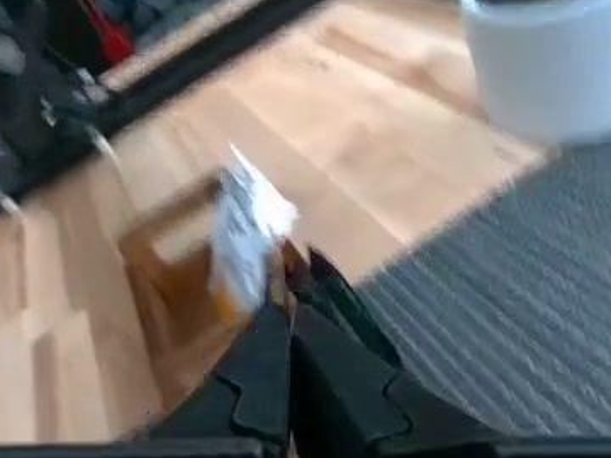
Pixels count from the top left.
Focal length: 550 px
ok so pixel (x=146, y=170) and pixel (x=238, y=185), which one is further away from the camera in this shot pixel (x=146, y=170)
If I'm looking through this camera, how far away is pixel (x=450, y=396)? 8.9in
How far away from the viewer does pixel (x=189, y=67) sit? 21.9in
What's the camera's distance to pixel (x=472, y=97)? 14.2in
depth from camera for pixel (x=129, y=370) 11.6in
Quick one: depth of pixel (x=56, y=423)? 11.3in
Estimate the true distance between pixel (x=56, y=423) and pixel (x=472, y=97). 12.3in
